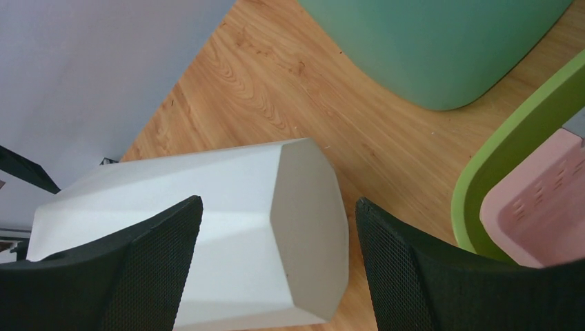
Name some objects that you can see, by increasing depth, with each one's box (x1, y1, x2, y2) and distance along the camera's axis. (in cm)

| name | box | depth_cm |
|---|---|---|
| pink plastic container | [480, 129, 585, 268] | 19.4 |
| green bin | [451, 51, 585, 261] | 19.8 |

